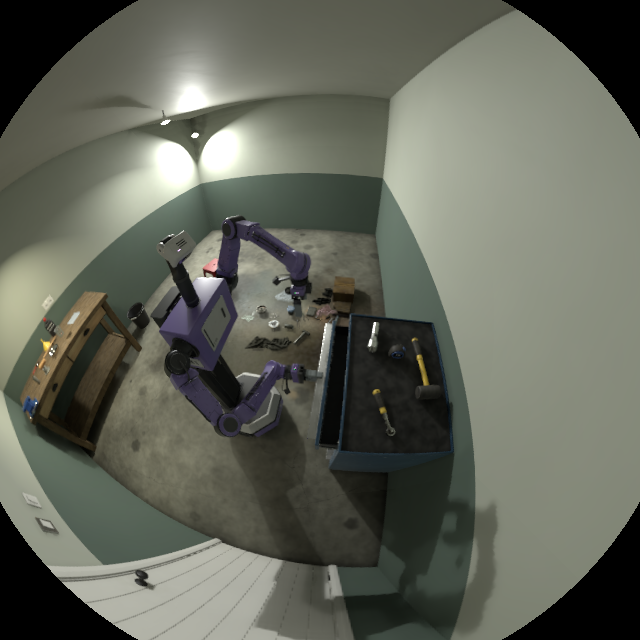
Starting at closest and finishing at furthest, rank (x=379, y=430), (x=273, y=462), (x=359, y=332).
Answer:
(x=379, y=430) → (x=359, y=332) → (x=273, y=462)

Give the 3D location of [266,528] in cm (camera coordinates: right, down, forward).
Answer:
(-38.4, 149.7, 105.9)

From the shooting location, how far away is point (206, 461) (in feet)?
4.515

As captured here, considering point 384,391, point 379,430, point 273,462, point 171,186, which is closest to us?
point 379,430

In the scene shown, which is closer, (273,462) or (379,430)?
(379,430)

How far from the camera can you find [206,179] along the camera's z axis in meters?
3.276

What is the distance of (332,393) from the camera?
0.978 m

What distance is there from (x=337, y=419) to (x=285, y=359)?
1.246 meters

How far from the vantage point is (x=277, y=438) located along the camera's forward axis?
1563mm

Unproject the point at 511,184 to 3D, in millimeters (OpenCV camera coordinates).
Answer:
(597, -422, 412)

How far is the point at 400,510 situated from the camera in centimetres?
92.0

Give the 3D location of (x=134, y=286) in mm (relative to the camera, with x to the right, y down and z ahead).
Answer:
(-2649, -478, 2367)

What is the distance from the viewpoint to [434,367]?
0.918m

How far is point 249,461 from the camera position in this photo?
4.656ft

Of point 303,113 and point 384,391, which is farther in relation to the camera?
point 303,113

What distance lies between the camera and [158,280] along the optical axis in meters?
2.863

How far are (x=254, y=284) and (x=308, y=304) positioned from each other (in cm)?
83.4

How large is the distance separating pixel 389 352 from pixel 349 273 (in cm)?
217.7

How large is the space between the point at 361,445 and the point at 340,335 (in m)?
0.622

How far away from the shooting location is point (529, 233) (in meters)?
0.381

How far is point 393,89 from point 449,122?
1832 millimetres

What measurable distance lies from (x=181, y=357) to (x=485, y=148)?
1.371 metres
